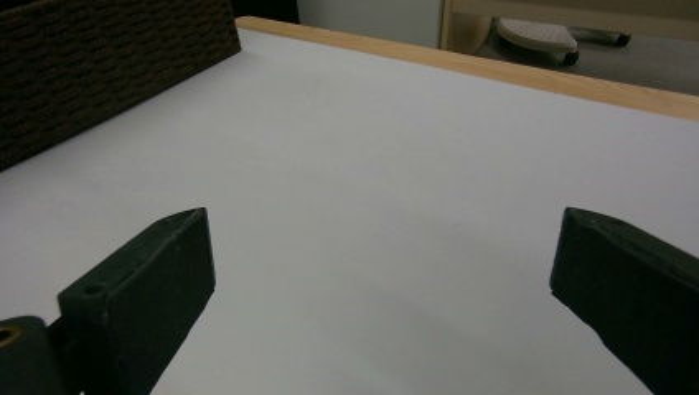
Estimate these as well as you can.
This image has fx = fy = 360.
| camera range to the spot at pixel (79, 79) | 14.8 inches |
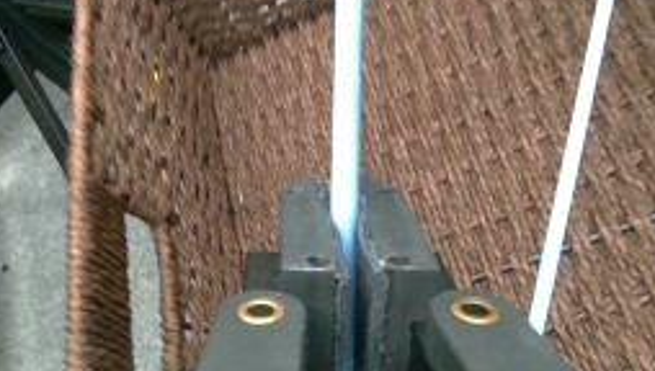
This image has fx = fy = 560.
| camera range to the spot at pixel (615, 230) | 9.0 inches |
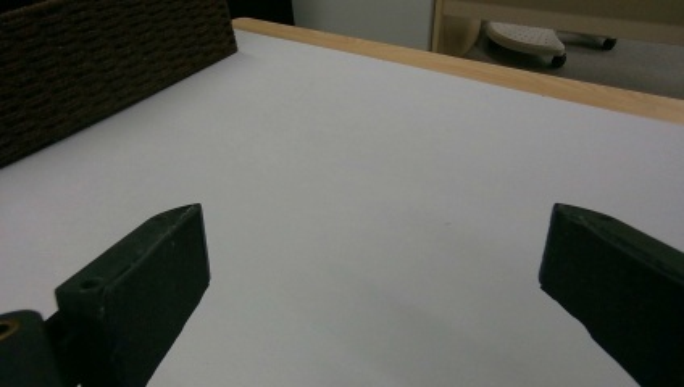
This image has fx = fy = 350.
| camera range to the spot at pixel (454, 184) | 11.4 inches |
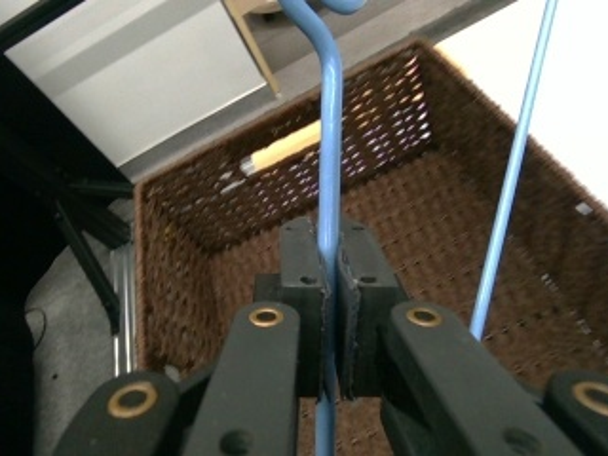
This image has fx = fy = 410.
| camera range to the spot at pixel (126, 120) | 54.8 inches |
